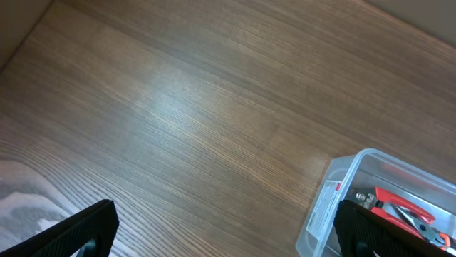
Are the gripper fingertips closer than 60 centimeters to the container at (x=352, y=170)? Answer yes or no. yes
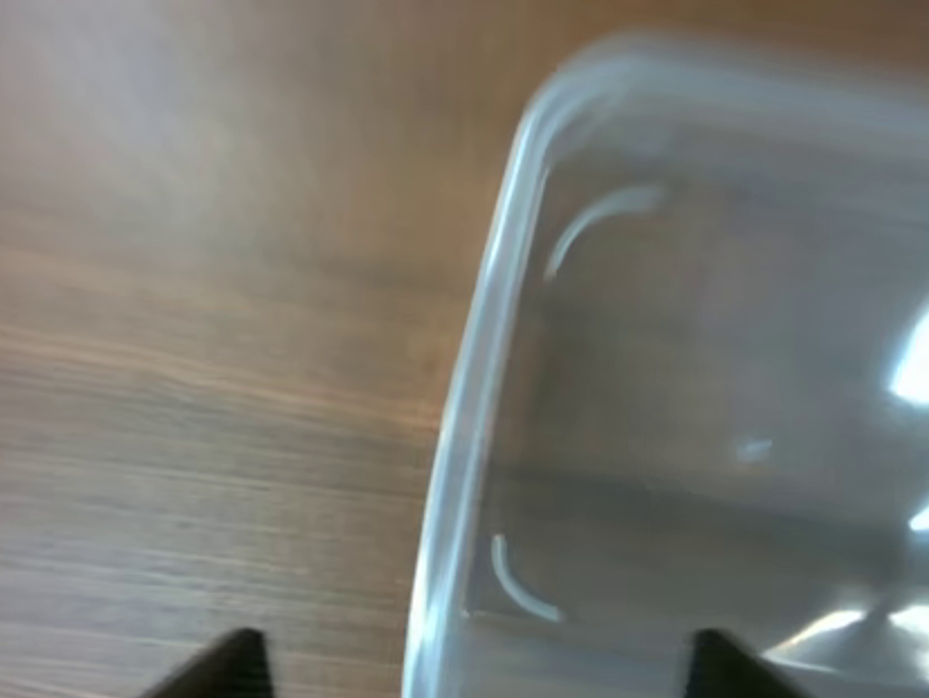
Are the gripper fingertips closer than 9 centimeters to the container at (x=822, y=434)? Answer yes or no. no
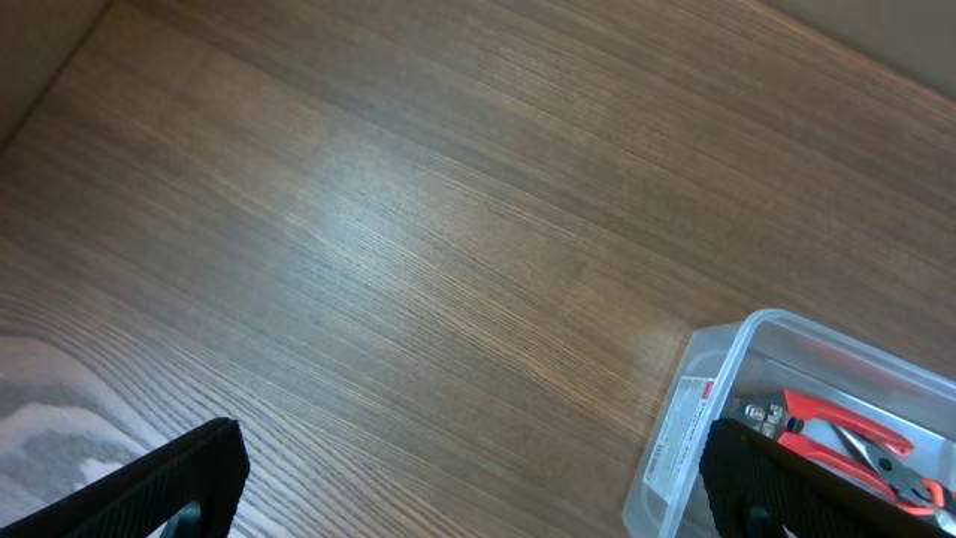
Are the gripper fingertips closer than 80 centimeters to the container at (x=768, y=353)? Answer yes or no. yes
